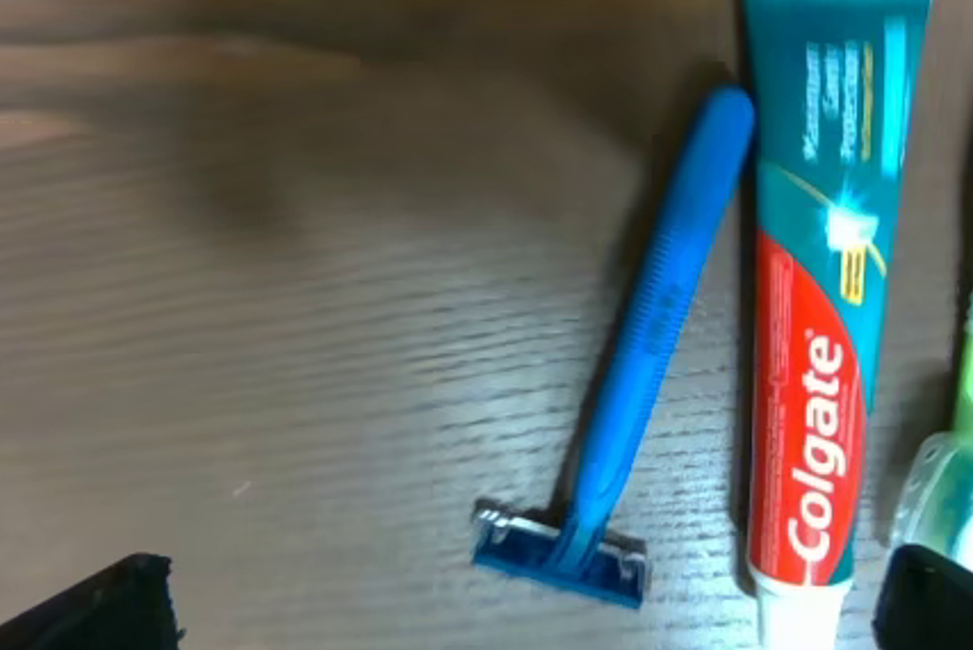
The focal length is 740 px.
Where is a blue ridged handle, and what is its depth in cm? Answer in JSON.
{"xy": [705, 176], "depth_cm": 14.0}
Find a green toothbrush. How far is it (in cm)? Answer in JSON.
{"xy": [969, 509], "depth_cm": 14.8}
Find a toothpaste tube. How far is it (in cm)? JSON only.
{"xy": [837, 5], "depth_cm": 13.4}
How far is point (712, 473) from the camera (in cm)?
17.1
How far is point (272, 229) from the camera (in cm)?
15.8
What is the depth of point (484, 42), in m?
0.146
